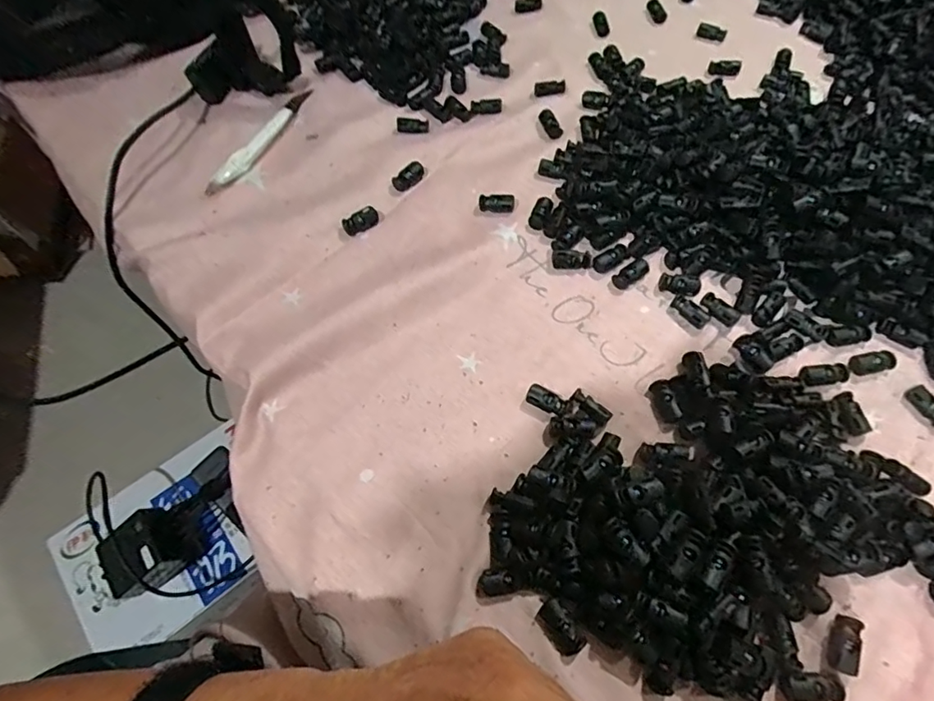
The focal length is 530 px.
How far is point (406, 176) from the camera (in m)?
0.417
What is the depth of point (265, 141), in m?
0.433
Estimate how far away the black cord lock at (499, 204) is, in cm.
40.9
